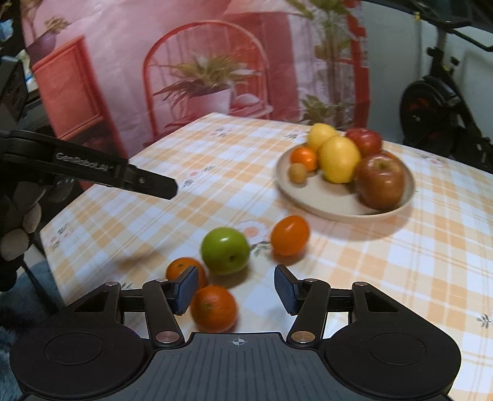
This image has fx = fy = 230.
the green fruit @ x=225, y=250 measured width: 0.043 meters
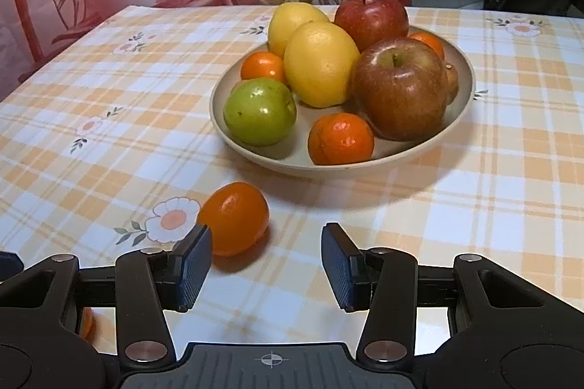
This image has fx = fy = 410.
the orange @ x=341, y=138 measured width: 0.038 meters
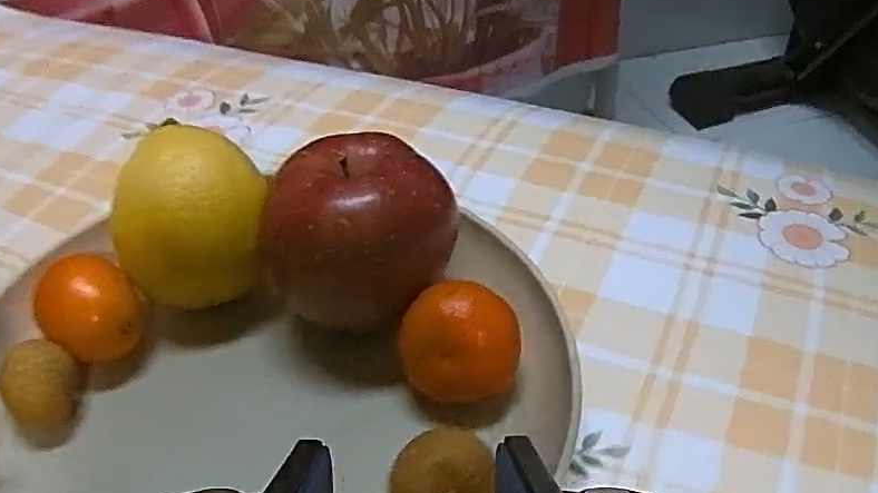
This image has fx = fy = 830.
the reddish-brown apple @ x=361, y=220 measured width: 0.059 meters
